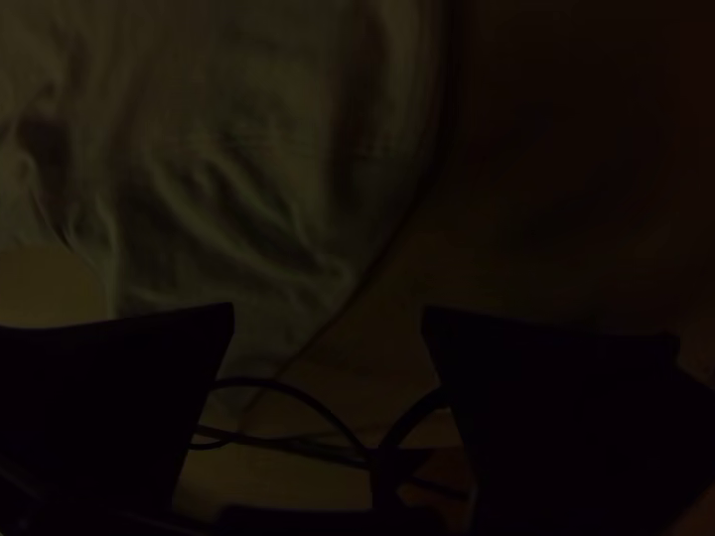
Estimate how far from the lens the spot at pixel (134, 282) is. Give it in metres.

Estimated at 0.154 metres.

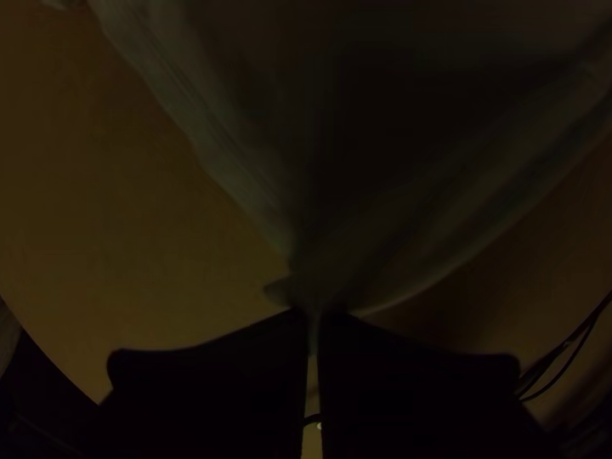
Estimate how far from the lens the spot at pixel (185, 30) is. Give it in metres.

Estimated at 0.103 metres.

